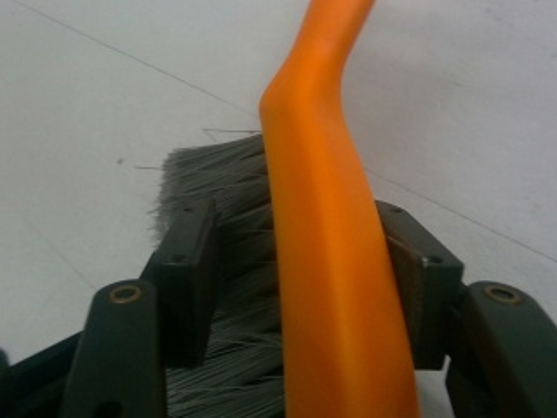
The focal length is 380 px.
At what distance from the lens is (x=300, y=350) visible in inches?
2.90

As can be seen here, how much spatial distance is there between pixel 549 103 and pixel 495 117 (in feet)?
0.058

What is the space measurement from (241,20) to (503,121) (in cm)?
12.5

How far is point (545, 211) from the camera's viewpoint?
0.396ft

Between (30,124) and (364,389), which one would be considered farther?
(30,124)

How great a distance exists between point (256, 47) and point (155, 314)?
0.477 ft

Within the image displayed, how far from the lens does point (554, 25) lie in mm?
149

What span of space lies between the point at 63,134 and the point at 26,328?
90 millimetres

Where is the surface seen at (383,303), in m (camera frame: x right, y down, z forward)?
(0.021, 0.019, 0.076)

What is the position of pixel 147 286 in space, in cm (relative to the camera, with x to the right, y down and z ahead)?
(-2.4, 1.4, 6.8)

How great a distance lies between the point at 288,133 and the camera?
10.0cm

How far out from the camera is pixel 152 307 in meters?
0.063

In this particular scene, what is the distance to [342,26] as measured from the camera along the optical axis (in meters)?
0.126

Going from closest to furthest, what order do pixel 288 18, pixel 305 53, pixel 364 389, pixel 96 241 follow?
pixel 364 389 → pixel 305 53 → pixel 96 241 → pixel 288 18

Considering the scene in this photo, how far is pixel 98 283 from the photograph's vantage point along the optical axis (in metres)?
0.137

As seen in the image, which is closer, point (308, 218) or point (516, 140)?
point (308, 218)

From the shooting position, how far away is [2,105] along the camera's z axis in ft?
0.633

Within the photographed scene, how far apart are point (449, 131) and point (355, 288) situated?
0.291 ft

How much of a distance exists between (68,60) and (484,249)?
21.5 centimetres

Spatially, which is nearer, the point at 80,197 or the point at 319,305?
the point at 319,305

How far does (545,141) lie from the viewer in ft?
0.426

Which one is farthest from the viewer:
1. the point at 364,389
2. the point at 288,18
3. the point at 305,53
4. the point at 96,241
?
the point at 288,18

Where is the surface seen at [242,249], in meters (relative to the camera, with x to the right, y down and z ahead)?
(-0.011, 0.012, 0.111)
